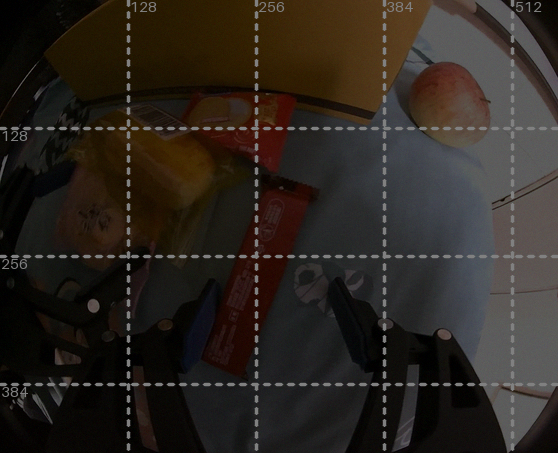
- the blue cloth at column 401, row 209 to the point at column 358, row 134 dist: 7 centimetres
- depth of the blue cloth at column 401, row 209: 13 centimetres
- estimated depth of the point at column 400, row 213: 13 centimetres
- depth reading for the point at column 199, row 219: 12 centimetres
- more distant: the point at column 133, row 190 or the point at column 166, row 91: The point at column 166, row 91
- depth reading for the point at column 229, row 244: 13 centimetres
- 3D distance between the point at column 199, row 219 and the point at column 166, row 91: 13 centimetres
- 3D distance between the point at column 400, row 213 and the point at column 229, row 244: 12 centimetres
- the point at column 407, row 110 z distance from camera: 15 centimetres
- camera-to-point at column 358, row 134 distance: 15 centimetres
